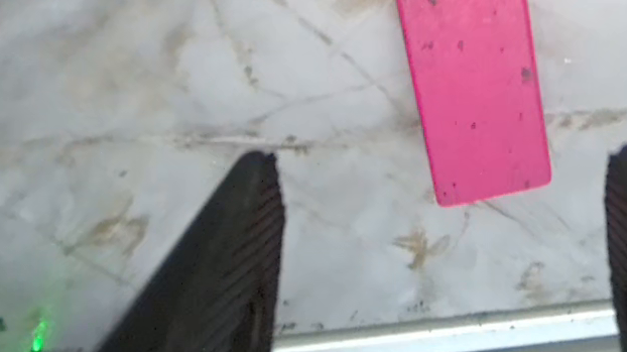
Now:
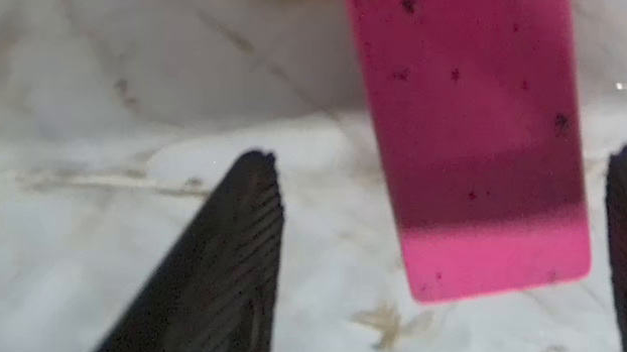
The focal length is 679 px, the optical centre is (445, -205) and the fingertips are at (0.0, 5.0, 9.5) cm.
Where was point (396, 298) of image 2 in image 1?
[424, 224]
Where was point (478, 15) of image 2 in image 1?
[473, 10]
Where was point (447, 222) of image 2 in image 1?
[458, 146]
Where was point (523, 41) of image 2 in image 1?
[501, 25]
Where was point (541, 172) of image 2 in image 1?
[516, 110]
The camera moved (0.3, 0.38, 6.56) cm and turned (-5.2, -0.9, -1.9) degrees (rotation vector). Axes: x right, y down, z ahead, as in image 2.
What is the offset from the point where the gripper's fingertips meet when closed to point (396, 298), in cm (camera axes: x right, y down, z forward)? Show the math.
In image 1: (424, 224)
Lens distortion: small
Corrected for the turn = (424, 224) rotated by (5.2, 0.9, 1.9) degrees = (423, 141)
Shift in y = 141 - 298 = -157 px
Pixels from centre = 141 - (-205) = 346 px
Depth = (focal length * move down - pixels from centre * move ahead) / shift = (679 * 0.38 - 346 * 6.56) / (-157) = (258.02 - 2269.76) / (-157) = -2011.74 / (-157) = 12.8 cm
Right of the camera ≈ -0.9 cm
Down from the camera ≈ 8.8 cm
Offset = (right, down, depth) - fingertips = (-0.9, 8.8, 12.8) - (0.0, 5.0, 9.5) = (-0.9, 3.8, 3.3) cm
Is that point where the fingertips would close? no
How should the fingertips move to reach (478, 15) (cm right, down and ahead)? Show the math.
In image 1: (473, 10)
Lens distortion: small, but non-square pixels can throw off triangulation
Depth by eye ≈ 8.6 cm
Right of the camera ≈ 0.4 cm
Down from the camera ≈ 2.6 cm
Offset = (right, down, depth) - fingertips = (0.4, 2.6, 8.6) - (0.0, 5.0, 9.5) = (0.4, -2.4, -0.9) cm
Is that point where the fingertips would close? no
